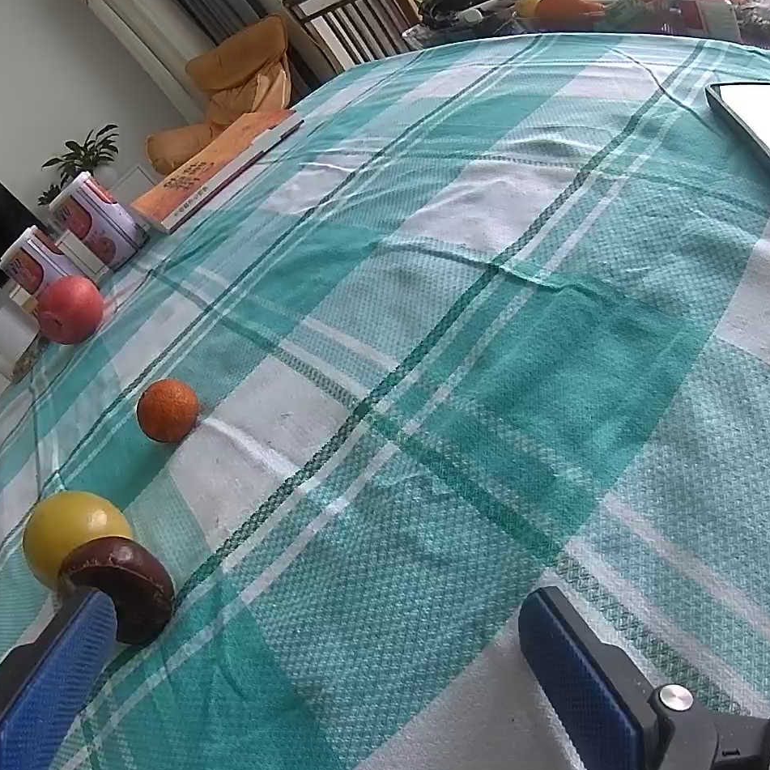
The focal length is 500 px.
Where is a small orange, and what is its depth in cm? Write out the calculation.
Pixel: (169, 406)
Endpoints: (149, 437), (185, 383)
Size in pixels = √((185 − 149)² + (437 − 383)²) = 65 px
Actual size ≈ 3.2 cm
Distance = focal length × actual size ÷ size in pixels = 500 × 3.2 ÷ 65 = 24.6 cm
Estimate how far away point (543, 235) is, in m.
0.181
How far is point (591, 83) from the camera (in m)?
0.233
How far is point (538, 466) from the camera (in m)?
0.132
